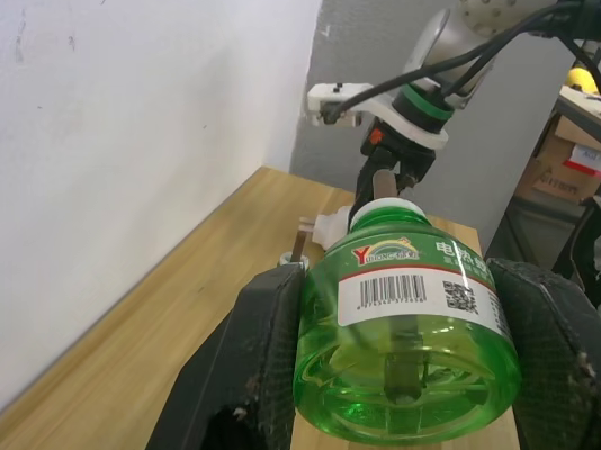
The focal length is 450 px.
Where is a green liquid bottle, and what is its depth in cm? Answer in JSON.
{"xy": [409, 359], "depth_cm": 7.1}
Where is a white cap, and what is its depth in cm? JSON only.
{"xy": [391, 201], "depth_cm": 11.3}
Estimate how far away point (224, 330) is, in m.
0.069
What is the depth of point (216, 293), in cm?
35.9
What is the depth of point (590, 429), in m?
0.060
